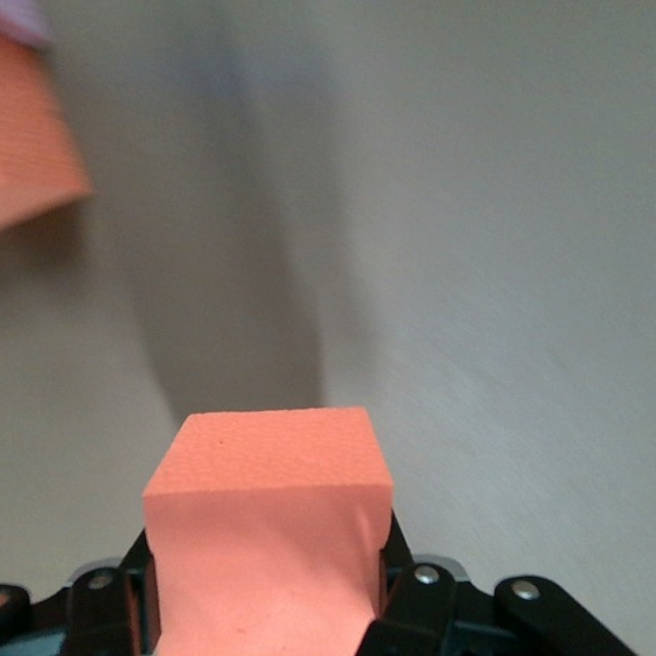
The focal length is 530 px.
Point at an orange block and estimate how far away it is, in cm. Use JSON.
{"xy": [269, 504], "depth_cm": 12.5}
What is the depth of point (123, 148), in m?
0.22
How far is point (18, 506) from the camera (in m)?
0.25
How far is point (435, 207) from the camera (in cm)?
21.5
